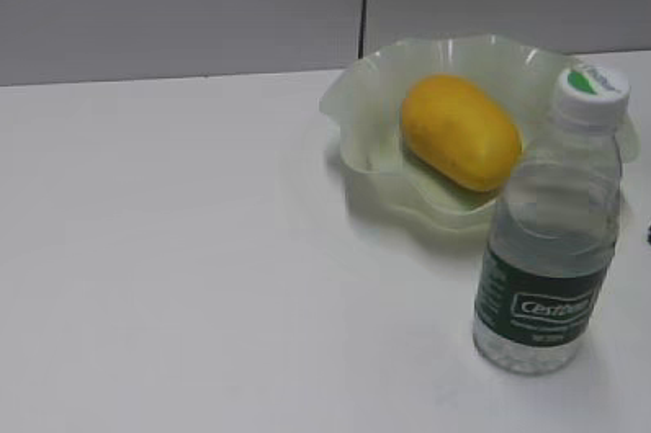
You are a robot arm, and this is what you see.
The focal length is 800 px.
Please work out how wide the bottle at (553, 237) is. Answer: around 6 cm
